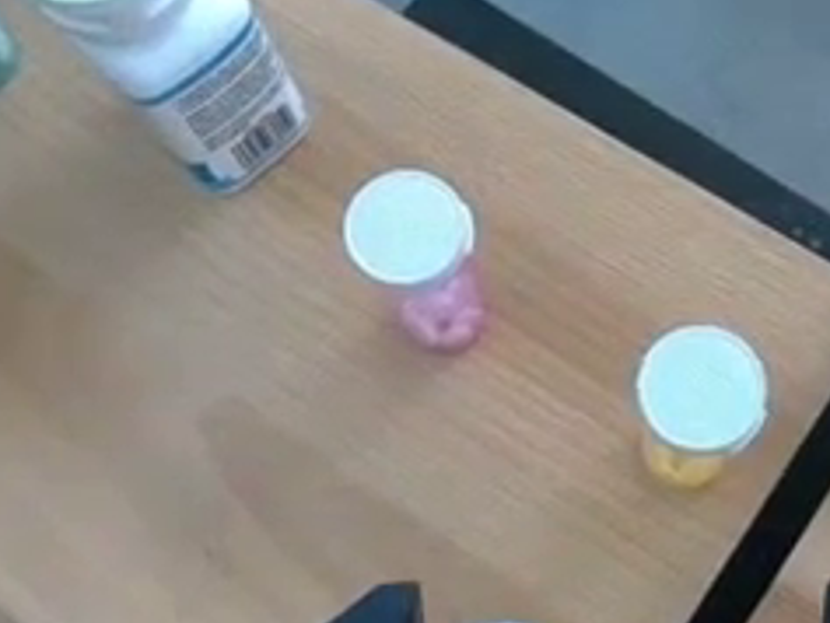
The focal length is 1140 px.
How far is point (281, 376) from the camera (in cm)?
30.7
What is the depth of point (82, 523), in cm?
30.0
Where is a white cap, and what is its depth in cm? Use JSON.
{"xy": [702, 379], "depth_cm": 23.5}
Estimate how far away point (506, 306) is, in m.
0.307
